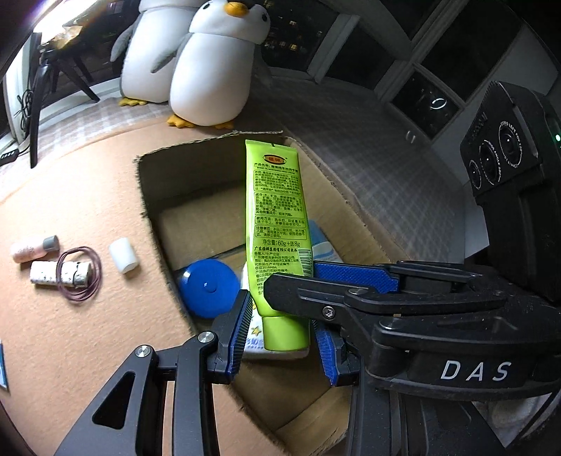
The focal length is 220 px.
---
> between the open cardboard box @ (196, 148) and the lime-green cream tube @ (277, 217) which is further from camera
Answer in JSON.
{"value": "open cardboard box"}
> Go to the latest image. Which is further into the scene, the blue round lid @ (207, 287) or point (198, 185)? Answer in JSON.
{"value": "point (198, 185)"}
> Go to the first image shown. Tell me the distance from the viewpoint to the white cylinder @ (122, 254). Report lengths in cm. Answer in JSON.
{"value_cm": 15.0}
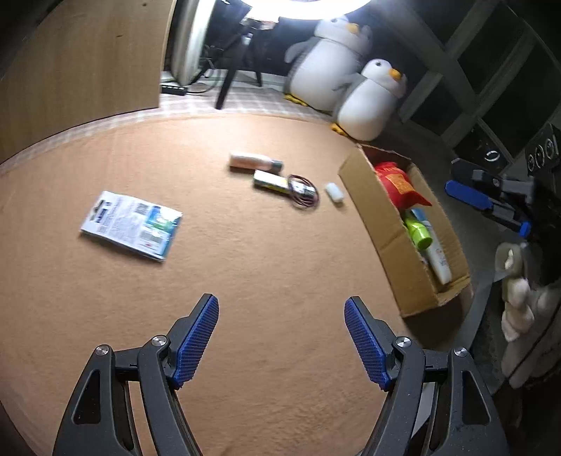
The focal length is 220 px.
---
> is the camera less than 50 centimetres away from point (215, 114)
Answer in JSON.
{"value": true}
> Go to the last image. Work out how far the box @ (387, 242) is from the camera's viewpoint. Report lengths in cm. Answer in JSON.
{"value_cm": 26.3}
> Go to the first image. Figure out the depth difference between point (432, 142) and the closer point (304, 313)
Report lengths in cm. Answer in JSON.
{"value_cm": 89.8}
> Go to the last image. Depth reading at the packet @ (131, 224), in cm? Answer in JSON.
{"value_cm": 17.8}
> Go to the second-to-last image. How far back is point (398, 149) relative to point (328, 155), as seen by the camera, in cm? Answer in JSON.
{"value_cm": 21.9}
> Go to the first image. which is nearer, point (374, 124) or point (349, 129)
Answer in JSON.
{"value": "point (349, 129)"}
